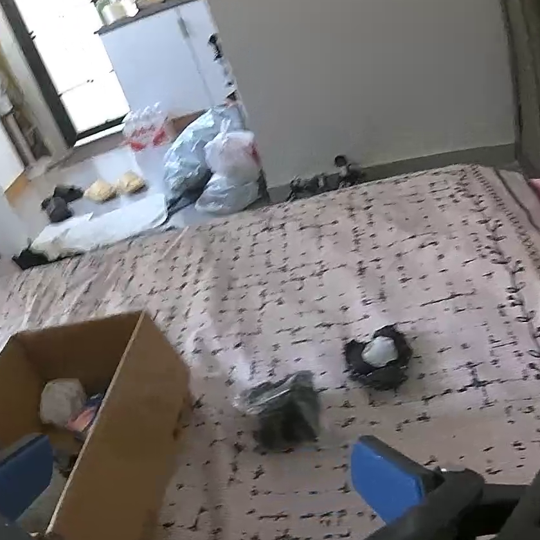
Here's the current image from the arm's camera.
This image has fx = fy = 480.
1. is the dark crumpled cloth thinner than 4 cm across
no
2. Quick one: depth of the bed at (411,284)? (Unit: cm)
43 cm
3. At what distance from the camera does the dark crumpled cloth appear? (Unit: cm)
34 cm
